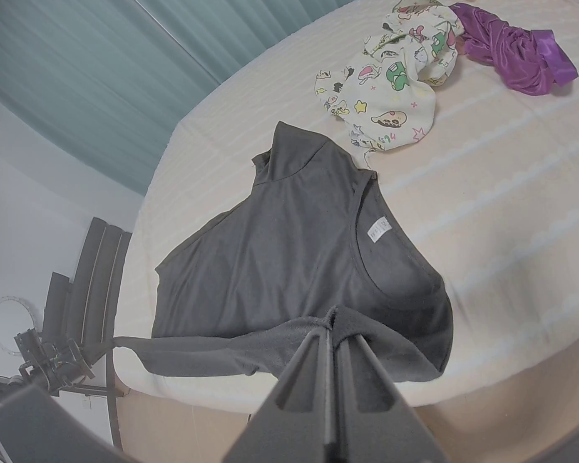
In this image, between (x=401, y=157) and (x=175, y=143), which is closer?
(x=401, y=157)

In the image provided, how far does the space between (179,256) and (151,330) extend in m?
0.222

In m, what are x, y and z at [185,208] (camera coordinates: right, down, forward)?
(-0.314, -0.066, 0.631)

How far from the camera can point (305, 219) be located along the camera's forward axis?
329mm

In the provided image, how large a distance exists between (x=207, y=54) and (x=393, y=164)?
5.416 ft

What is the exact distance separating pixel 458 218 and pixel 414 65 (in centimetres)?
22.7

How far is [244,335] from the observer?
11.59 inches

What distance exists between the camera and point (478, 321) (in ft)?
0.516

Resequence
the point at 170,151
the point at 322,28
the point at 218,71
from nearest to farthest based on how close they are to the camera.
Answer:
the point at 322,28 → the point at 170,151 → the point at 218,71

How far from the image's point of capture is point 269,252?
34.4 cm

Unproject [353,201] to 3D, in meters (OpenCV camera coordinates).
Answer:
(0.088, -0.041, 0.287)

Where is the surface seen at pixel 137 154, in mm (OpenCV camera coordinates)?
(-1645, -775, 2006)

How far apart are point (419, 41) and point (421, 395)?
1.592 feet

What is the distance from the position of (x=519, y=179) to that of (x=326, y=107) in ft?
1.150

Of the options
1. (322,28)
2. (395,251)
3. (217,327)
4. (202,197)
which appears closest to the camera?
(395,251)

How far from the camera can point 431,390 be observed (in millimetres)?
165

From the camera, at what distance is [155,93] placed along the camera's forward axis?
56.57 inches

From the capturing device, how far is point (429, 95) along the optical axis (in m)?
0.234

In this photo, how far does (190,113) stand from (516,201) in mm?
1639

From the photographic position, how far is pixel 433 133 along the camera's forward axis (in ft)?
0.839

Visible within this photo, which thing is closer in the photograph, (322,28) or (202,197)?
(202,197)

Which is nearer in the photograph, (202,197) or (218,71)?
(202,197)

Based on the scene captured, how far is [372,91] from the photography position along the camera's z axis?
10.84 inches
